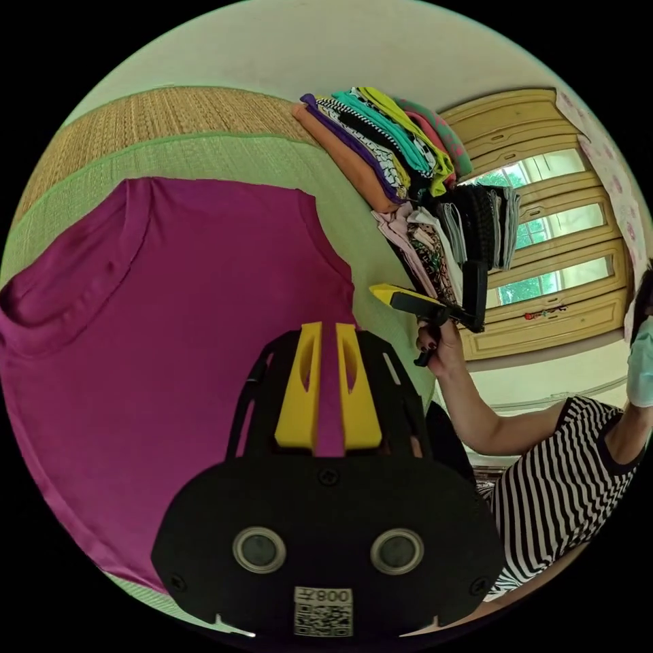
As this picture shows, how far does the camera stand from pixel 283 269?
26.8cm

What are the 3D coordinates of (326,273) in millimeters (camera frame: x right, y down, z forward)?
(-4, -100, 318)

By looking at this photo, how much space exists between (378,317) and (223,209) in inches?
13.89

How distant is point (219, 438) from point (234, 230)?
261 millimetres

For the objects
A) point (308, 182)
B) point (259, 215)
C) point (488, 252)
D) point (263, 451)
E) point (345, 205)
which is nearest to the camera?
point (263, 451)

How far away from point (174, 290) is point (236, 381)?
126 millimetres

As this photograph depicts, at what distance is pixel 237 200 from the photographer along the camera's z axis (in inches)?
8.77

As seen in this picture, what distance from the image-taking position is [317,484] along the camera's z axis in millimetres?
45

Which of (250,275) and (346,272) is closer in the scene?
(250,275)

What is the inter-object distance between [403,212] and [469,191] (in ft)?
1.730

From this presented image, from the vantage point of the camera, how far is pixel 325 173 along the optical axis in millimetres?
400

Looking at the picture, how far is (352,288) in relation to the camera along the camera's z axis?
1.147ft

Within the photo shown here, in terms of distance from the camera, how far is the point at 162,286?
0.159 metres

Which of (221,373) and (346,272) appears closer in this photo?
(221,373)

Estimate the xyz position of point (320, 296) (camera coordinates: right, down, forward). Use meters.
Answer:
(-0.015, -0.057, 0.301)

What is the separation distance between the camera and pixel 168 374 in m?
0.154

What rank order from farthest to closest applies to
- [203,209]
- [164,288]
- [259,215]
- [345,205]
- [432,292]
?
[432,292] > [345,205] > [259,215] > [203,209] > [164,288]

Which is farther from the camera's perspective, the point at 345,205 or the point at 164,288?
the point at 345,205

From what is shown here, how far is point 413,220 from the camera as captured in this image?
1.772 feet

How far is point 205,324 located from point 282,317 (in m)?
0.101

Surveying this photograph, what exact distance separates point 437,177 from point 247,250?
0.538m

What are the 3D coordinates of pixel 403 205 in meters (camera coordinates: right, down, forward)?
(0.283, -0.484, 0.612)

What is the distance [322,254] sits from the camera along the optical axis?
32.2 centimetres
